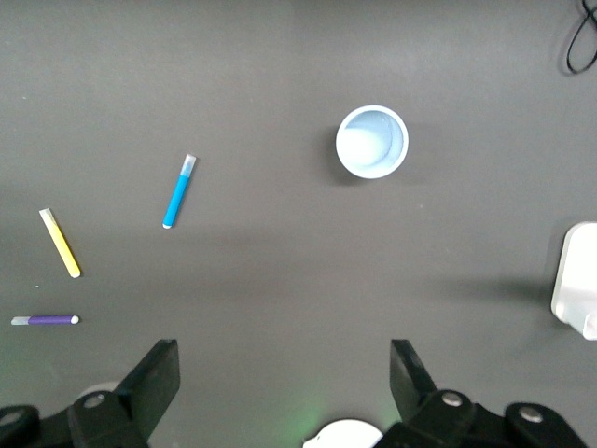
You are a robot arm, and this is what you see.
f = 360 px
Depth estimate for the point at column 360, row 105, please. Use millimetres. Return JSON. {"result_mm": 538}
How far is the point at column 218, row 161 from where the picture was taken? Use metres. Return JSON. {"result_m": 0.581}
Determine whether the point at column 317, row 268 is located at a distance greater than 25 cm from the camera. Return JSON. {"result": true}
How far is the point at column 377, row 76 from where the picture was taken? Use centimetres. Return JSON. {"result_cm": 52.3}
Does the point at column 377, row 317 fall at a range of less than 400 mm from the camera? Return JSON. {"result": false}
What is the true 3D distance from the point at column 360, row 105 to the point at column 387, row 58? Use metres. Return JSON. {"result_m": 0.074}
